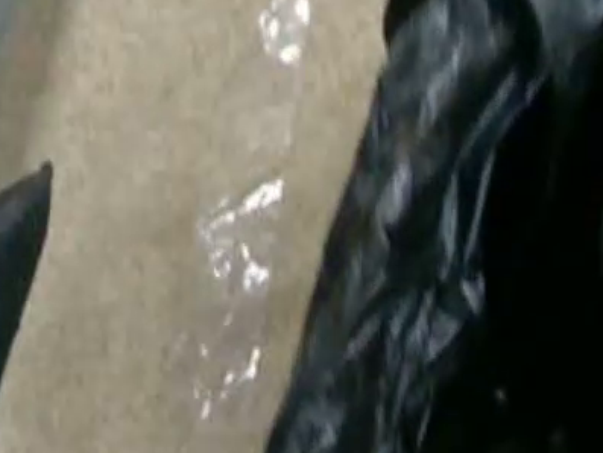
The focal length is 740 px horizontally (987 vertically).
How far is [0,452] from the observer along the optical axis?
406mm

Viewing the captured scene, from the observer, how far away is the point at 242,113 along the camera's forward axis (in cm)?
48.2

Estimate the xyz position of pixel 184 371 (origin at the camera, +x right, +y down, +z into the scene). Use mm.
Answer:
(-68, 62, 424)

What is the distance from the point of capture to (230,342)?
431 mm

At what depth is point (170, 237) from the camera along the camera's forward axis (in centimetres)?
45.1

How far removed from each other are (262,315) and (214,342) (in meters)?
0.030

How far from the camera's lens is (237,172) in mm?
468

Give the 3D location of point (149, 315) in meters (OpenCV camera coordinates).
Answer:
(-0.090, 0.039, 0.435)

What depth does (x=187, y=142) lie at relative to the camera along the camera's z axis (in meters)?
0.473

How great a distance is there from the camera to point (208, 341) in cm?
43.0

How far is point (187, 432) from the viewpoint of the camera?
413 mm

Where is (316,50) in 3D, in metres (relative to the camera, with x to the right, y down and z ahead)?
(0.009, -0.089, 0.500)

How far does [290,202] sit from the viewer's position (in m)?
0.462

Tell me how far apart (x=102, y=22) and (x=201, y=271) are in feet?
0.512
